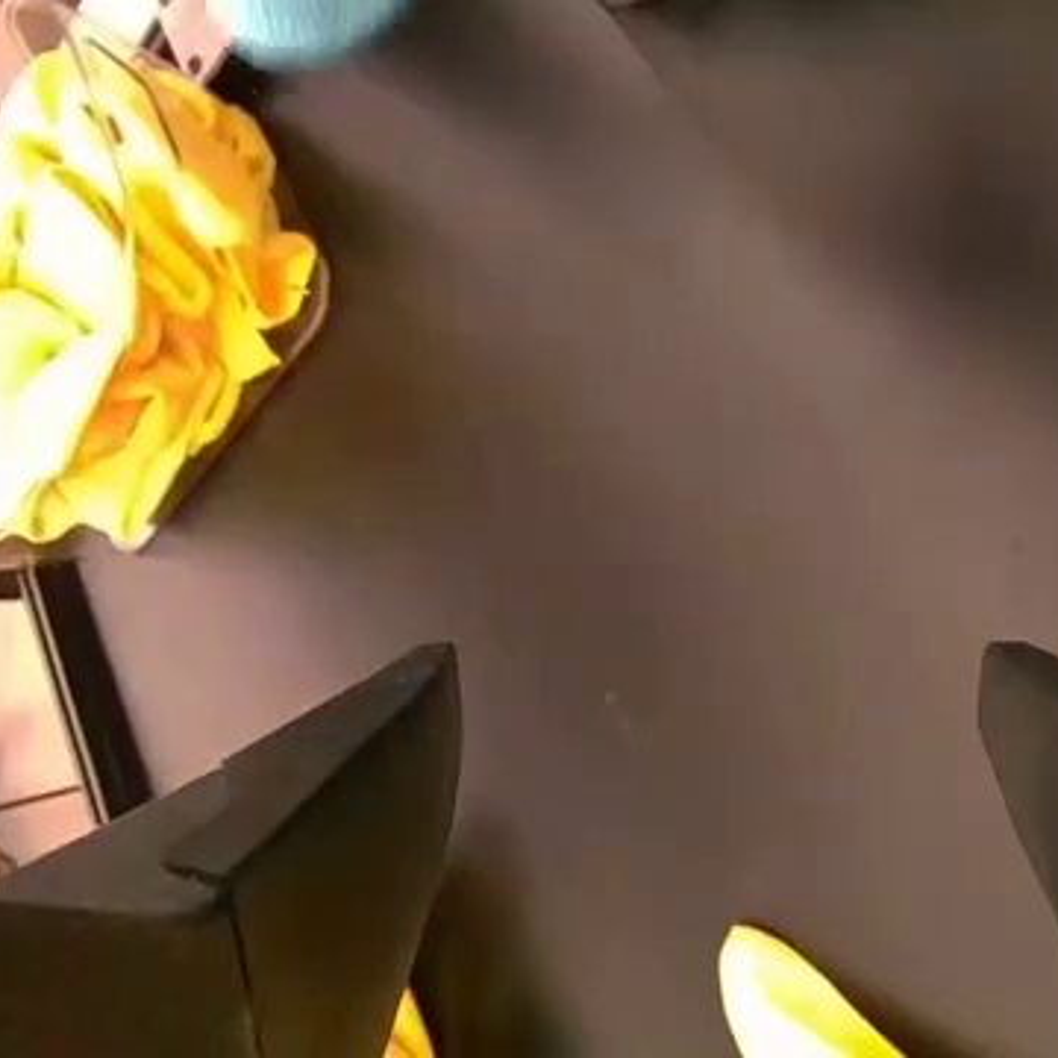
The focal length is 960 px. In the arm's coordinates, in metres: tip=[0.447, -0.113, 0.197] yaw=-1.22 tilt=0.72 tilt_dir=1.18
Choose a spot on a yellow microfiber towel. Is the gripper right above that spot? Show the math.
Yellow microfiber towel: pixel (95, 268)
Going straight down, the gripper lands at: (1043, 666)
Offset right in the picture ≈ -0.352 m
Offset up in the picture ≈ 0.165 m
Picture right, in the arm's axes = (cos(yaw), sin(yaw)) = (cos(-1.22), sin(-1.22)) = (0.344, -0.939)
Picture up, in the arm's axes = (-sin(yaw), cos(yaw)) = (0.939, 0.344)
Move = offset right × picture right + offset up × picture up = -0.352 × (0.344, -0.939) + 0.165 × (0.939, 0.344) = (0.034, 0.387) m
Goal = tip + move = (0.447, -0.113) + (0.034, 0.387) = (0.481, 0.274) m
Length of the move = √(0.034² + 0.387²) = 0.388 m
Lined up (within 0.02 m)? 0.388 ≥ 0.02, so no
